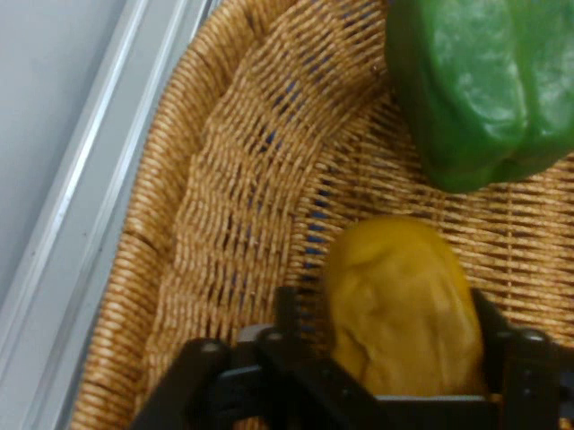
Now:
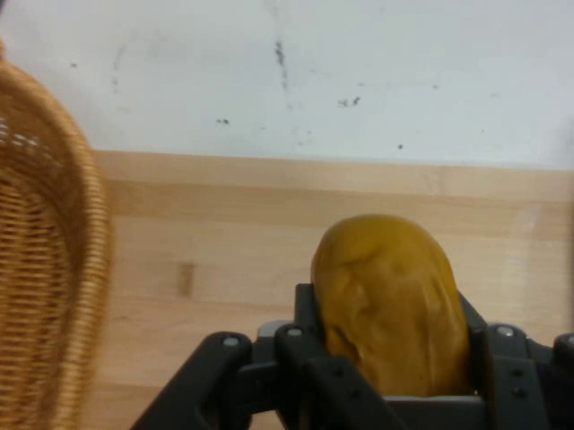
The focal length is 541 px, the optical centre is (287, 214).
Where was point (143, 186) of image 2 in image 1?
out of view
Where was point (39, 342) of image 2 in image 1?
out of view
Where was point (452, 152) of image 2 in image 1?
out of view
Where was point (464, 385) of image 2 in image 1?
moved
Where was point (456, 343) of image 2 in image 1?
moved
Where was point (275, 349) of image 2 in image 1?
on the gripper
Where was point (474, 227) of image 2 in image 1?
out of view
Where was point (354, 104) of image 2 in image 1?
out of view
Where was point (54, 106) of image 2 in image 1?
out of view
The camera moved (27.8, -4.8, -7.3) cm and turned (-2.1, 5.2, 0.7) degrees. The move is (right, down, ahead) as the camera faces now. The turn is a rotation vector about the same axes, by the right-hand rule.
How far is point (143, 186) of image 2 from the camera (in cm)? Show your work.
Match in image 1: out of view, so can't triangulate
Depth by eye ≈ 33.1 cm
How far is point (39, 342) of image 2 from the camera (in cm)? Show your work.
Match in image 1: out of view, so can't triangulate
Depth by eye ≈ 29.9 cm
